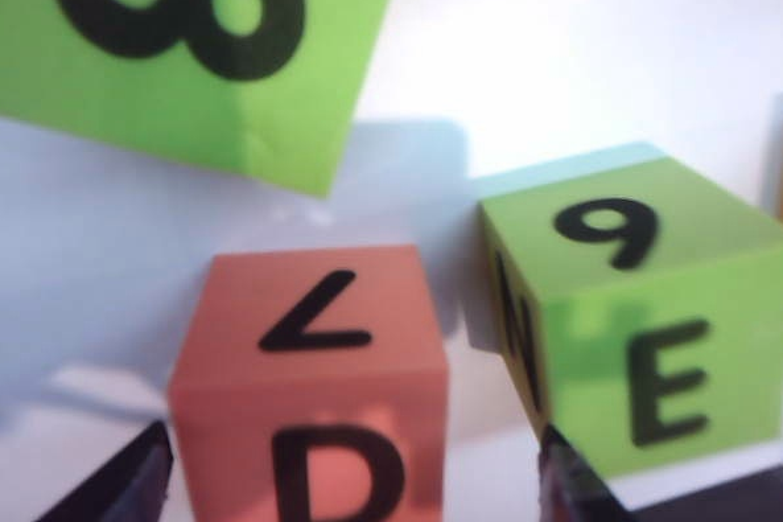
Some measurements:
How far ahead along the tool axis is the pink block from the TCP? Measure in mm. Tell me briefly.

16 mm forward.

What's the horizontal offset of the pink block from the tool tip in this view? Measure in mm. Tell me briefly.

Roughly 10 mm to the left.

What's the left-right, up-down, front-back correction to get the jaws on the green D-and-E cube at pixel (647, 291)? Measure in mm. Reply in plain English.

53 mm to the right, 11 mm up and 26 mm forward in the hand's frame.

